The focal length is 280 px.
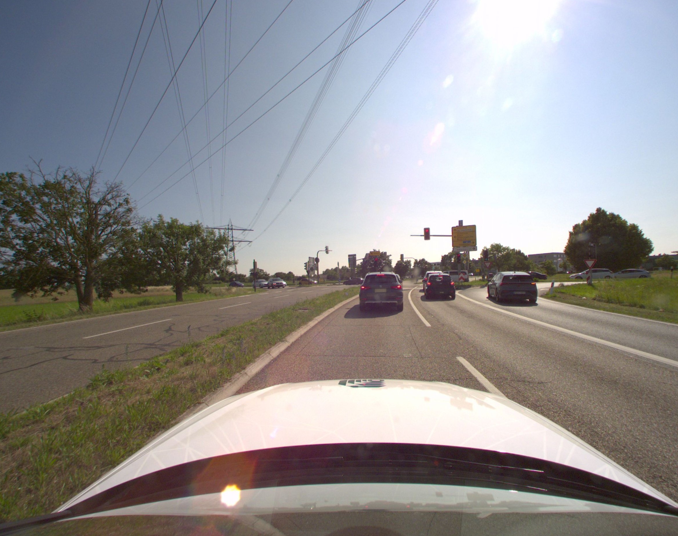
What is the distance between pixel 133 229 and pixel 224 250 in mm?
5922

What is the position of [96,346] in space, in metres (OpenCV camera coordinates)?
(-5.48, 1.76, 6.75)

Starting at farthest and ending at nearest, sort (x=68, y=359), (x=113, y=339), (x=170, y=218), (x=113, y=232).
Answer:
(x=170, y=218)
(x=113, y=232)
(x=113, y=339)
(x=68, y=359)

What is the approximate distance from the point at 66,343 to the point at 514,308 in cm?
1425

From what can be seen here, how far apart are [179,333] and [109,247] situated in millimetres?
10950

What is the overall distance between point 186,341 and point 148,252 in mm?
18161

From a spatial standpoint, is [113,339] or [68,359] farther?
[113,339]

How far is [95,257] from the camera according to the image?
46.6ft

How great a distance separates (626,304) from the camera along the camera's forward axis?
444 inches

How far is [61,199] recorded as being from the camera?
14146 mm

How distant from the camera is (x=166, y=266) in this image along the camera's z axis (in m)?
21.0

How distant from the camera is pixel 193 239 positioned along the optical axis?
1896 cm

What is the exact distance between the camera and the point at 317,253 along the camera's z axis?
45.1 m

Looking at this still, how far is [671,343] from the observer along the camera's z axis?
206 inches

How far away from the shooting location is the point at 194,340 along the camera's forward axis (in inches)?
265

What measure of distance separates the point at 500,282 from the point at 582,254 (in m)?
38.5

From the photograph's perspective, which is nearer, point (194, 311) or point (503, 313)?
point (503, 313)

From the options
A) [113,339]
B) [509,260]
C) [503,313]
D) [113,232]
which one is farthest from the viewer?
[509,260]

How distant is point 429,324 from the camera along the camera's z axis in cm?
807

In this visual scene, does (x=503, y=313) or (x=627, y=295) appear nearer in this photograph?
(x=503, y=313)

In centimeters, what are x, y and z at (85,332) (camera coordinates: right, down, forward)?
(-709, 181, 837)

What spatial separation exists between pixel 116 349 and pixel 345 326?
5.28 m

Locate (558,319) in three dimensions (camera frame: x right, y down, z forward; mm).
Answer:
(6928, 1601, 8304)
